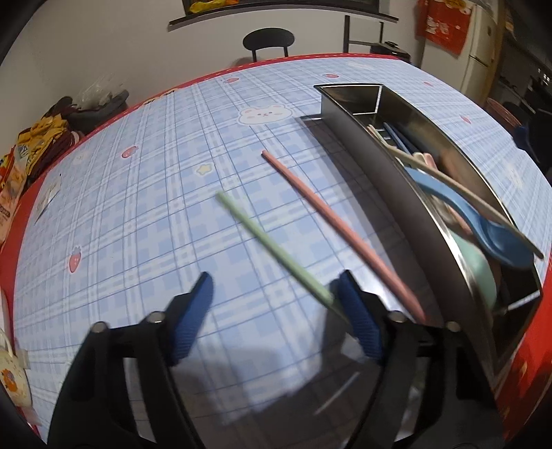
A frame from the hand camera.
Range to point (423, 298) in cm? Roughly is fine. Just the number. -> 11
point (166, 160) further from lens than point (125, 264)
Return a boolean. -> true
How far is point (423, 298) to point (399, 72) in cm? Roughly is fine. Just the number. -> 53
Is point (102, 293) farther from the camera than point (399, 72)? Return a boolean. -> false
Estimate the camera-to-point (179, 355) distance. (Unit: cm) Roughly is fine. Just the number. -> 6
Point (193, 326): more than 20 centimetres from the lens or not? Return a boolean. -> false
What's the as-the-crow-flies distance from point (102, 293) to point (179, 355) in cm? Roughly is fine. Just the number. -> 13
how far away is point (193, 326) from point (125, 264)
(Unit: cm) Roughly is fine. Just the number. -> 11
